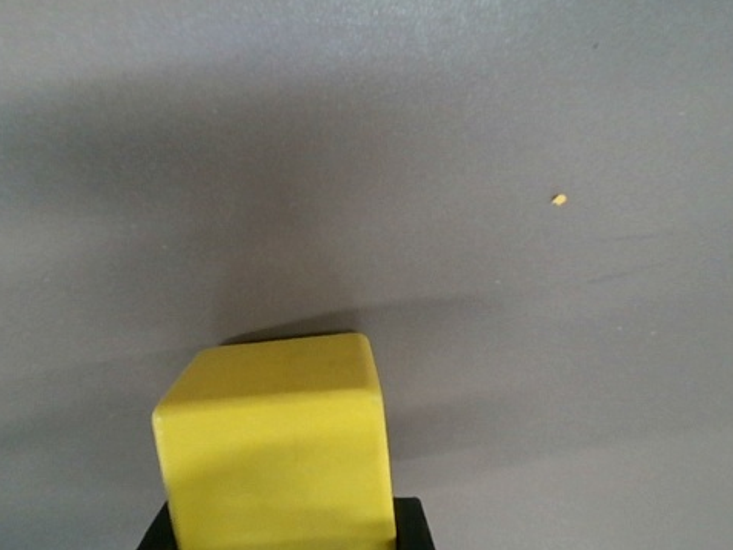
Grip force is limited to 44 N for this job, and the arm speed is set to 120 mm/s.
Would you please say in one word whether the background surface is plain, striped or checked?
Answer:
Plain
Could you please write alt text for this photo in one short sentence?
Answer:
A yellow block sits between black parts at the bottom of the view, with a grey surface behind it and a tiny yellow speck to the upper right.
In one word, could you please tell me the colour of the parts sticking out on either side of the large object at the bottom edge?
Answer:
Black
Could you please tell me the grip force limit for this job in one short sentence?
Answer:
The grip force limit is 44 N.
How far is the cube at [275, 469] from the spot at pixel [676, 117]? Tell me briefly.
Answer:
Straight line: 13.2 cm.
